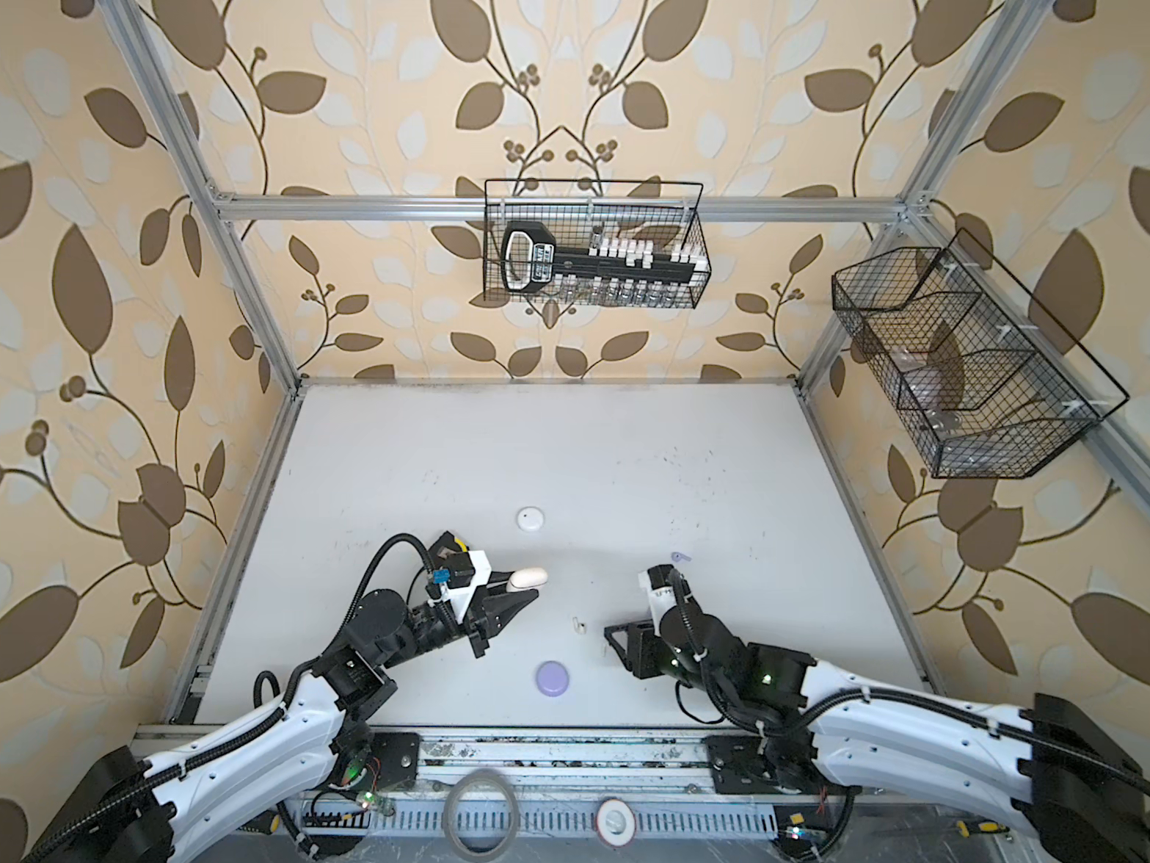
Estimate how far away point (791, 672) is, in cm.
59.0
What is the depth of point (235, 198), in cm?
93.1
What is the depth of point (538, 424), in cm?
121.3
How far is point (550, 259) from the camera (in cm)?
84.6
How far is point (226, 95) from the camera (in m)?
0.820
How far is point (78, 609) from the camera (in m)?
0.674
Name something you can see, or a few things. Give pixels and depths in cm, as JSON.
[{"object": "white earbud charging case", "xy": [530, 518], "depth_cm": 98.4}, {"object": "black socket set rail", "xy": [531, 262], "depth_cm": 85.7}, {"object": "empty black wire basket", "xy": [943, 319], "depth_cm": 82.4}, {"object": "wire basket with socket set", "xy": [547, 244], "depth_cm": 82.6}, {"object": "purple round disc", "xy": [552, 679], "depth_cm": 81.7}]
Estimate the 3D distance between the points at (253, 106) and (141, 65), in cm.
14.4
